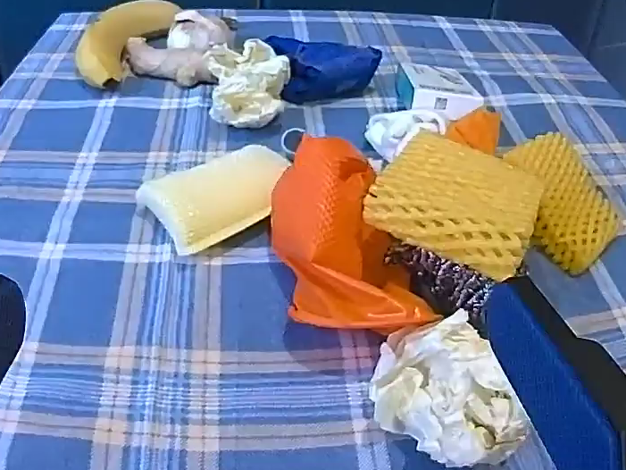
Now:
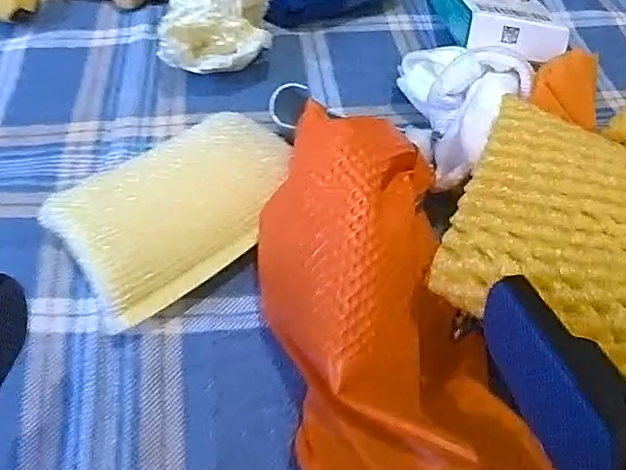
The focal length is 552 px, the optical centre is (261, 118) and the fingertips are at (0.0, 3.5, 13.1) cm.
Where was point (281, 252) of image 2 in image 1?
[282, 210]
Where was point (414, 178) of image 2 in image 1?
[365, 177]
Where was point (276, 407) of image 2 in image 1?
[278, 304]
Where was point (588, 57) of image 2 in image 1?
[490, 114]
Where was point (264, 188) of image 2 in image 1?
[274, 181]
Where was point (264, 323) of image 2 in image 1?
[272, 262]
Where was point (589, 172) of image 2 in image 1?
[463, 164]
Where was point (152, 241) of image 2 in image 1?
[207, 209]
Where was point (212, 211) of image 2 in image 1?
[243, 195]
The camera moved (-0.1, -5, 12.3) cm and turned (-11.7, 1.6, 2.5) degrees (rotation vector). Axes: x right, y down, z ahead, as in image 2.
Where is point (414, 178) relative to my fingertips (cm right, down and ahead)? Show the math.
In image 1: (365, 177)
Lens distortion: small
Without the rotation = (365, 177) rotated by (11.7, -1.6, -2.5) degrees = (349, 60)
Shift in y = 60 - 178 = -118 px
Pixels from centre = 60 - 118 = -58 px
Depth = (focal length * move down - pixels from centre * move ahead) / shift = (552 * (-5) - (-58) * 12.3) / (-118) = (-2760 - (-713.4)) / (-118) = -2046.6 / (-118) = 17.3 cm
Right of the camera ≈ 5.0 cm
Down from the camera ≈ 1.9 cm
From the fingertips = (right, down, depth) - fingertips = (5.0, 1.9, 17.3) - (0.0, 3.5, 13.1) = (5.0, -1.6, 4.2) cm
Would closing now pinch that exact spot? no
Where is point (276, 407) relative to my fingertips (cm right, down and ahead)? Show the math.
In image 1: (278, 304)
Lens distortion: too large to triangulate
Depth by eye ≈ 14.8 cm
Right of the camera ≈ 0.5 cm
Down from the camera ≈ 8.5 cm
From the fingertips = (right, down, depth) - fingertips = (0.5, 8.5, 14.8) - (0.0, 3.5, 13.1) = (0.5, 5.0, 1.7) cm
Would closing now pinch that exact spot? no
